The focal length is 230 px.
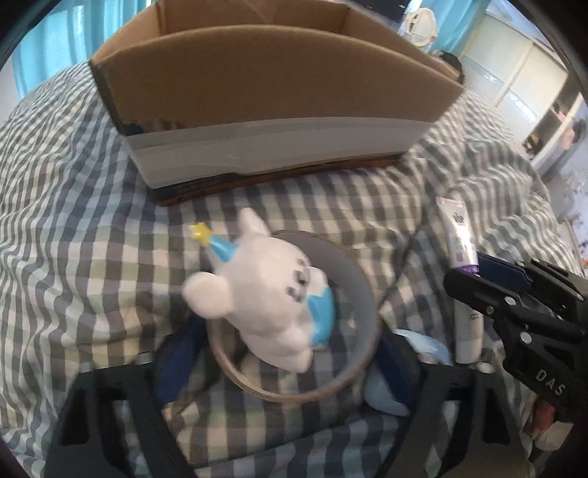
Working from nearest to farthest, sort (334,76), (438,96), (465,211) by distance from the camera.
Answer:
(334,76) < (438,96) < (465,211)

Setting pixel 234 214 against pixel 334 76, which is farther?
pixel 234 214

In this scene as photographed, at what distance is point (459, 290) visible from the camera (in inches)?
4.20

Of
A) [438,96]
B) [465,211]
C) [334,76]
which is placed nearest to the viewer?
[334,76]

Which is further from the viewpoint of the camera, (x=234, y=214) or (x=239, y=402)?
(x=234, y=214)

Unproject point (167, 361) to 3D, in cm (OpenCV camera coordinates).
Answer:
(-4.2, 3.9, 6.6)

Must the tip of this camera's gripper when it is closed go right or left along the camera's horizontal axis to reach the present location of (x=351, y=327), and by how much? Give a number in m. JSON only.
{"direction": "right", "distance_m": 0.038}

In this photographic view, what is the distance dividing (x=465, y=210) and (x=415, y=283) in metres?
0.071

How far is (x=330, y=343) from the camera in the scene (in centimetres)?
11.2

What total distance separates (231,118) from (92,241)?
0.098m

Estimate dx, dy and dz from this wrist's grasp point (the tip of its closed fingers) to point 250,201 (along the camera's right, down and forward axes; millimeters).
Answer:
(-23, -68, 14)

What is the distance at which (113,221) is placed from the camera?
10.4 centimetres

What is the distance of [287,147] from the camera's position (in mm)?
119

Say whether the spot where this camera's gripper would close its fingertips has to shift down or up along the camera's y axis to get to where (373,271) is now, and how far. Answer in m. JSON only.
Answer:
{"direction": "up", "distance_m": 0.022}

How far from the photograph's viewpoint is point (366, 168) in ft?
0.574

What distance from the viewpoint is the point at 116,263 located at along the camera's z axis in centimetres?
9.5

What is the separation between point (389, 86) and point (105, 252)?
0.577 ft

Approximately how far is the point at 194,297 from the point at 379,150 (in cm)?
16.3

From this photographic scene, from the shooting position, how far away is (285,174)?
0.490 ft

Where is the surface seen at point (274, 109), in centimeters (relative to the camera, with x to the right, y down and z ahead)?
(-0.5, -6.5, 8.8)

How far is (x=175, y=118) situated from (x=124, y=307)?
89mm

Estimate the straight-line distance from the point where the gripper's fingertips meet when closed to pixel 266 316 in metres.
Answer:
0.056

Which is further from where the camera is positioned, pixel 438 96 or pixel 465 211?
pixel 465 211

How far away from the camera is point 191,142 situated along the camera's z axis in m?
0.091

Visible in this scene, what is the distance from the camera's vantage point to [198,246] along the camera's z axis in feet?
0.414

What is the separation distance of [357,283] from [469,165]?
0.215 m

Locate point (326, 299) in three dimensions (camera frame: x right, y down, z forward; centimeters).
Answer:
(1.8, 2.1, 9.7)
